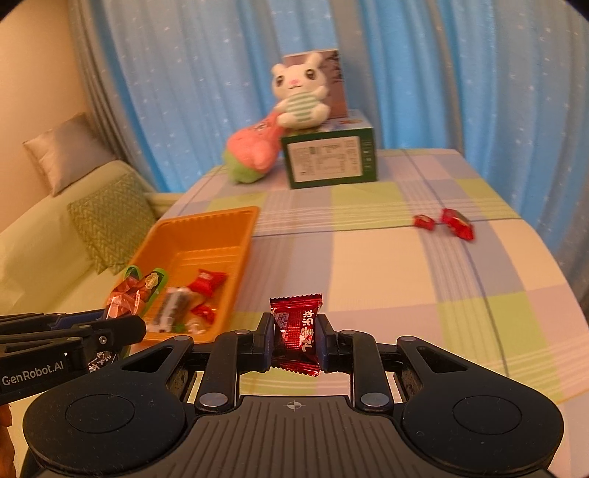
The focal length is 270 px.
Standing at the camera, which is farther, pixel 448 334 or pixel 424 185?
pixel 424 185

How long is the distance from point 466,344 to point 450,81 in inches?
27.56

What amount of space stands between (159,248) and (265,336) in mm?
442

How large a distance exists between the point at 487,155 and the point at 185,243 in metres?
0.946

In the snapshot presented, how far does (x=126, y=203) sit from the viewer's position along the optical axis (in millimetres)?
1157

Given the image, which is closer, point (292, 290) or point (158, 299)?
point (292, 290)

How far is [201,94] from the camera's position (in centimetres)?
97.3

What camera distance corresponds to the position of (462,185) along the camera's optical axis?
0.523 m

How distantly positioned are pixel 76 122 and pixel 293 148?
147.3 centimetres

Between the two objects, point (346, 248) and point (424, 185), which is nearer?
point (346, 248)

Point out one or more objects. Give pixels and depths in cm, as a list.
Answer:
- red candy [296,331]: 14.0 cm

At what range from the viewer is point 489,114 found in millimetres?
626

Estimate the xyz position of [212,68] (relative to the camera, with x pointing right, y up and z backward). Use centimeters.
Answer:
(-30.6, 70.9, -84.2)

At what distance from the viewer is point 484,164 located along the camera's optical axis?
0.746 metres

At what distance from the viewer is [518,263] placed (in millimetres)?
329

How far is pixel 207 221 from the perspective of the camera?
0.484m

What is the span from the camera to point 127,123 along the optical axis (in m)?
1.184

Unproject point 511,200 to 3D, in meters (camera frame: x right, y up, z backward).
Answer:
(0.752, 0.187, -0.715)
